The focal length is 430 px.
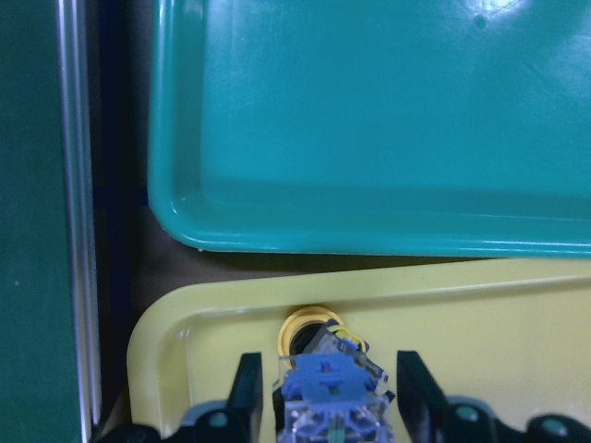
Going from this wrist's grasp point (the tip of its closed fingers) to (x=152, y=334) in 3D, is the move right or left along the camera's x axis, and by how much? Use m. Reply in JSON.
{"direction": "left", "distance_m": 0.079}

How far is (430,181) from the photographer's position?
24.1 cm

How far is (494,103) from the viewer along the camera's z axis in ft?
0.794

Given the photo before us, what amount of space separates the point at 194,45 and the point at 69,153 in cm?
8.9

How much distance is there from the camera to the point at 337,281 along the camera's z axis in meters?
0.212

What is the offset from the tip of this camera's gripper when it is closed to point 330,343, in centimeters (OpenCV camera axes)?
(0.2, -0.7, 1.7)

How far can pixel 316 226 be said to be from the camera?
21.7cm

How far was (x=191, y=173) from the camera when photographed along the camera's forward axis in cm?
21.3

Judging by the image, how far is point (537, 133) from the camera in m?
0.247

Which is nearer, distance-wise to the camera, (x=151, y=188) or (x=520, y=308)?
(x=151, y=188)

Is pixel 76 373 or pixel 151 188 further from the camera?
pixel 151 188

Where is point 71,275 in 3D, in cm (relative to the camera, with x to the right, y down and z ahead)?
(-8.1, 1.9, 15.5)

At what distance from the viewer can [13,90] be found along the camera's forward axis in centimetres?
14.6

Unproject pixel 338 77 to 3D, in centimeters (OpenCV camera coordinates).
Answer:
(2.2, -7.6, 22.8)

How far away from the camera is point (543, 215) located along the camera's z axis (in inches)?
9.89

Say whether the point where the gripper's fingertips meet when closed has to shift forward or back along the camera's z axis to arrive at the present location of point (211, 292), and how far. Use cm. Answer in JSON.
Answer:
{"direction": "forward", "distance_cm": 4.3}

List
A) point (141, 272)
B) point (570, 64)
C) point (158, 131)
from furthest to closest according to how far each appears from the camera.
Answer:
point (570, 64), point (141, 272), point (158, 131)

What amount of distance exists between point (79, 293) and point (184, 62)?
114 millimetres

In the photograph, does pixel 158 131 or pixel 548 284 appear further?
pixel 548 284

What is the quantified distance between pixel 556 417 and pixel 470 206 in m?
0.156

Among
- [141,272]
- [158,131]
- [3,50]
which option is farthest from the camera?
[141,272]

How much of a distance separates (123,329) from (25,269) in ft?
0.255

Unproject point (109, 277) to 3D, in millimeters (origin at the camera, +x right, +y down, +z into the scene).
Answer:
(-90, 27, 205)

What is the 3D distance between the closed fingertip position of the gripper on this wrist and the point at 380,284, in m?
0.068

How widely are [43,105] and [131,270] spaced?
0.335 feet

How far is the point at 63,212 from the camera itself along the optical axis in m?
0.151

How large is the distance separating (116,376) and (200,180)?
0.101 meters
